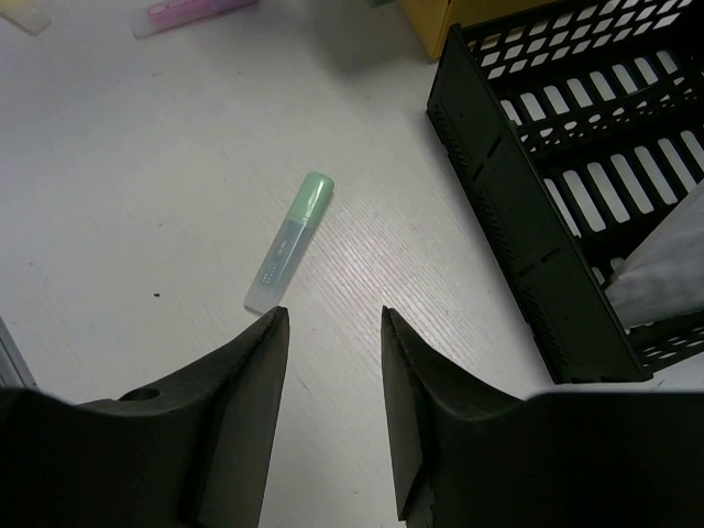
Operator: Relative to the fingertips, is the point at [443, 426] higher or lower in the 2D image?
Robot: lower
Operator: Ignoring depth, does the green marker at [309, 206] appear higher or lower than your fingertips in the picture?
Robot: higher
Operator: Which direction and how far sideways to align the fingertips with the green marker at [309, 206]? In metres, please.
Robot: left 0.028 m
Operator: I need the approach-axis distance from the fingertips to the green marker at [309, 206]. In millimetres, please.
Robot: 169 mm
